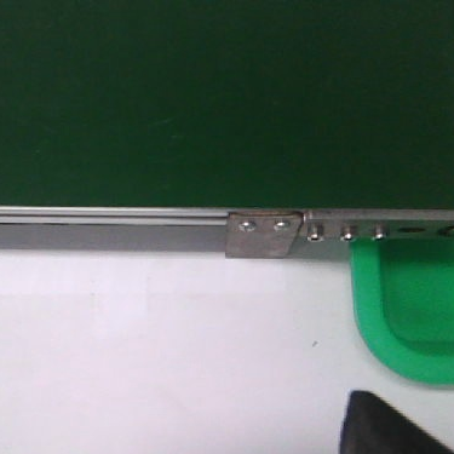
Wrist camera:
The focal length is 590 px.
Whether the green tray seen at (450, 311) is to the gripper's right.
Yes.
How much approach distance remains between the fingertips and the green tray seen at (450, 311)? Report lengths in cm. Tell me briefly.
19 cm along the approach axis.
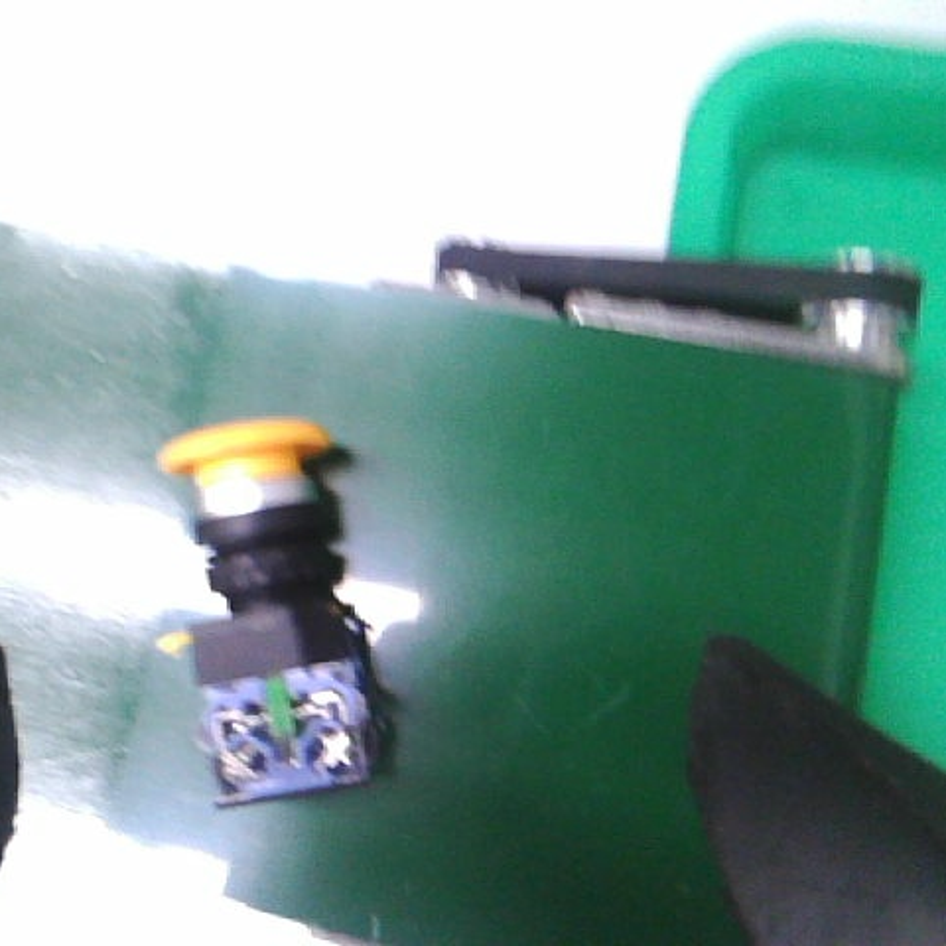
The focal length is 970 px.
Whether the green tray seen at (822, 146) is to the gripper's right.
Yes.
How much approach distance remains between the fingertips and the green tray seen at (822, 146)? Report lengths in cm. Tell me briefly.
21 cm along the approach axis.
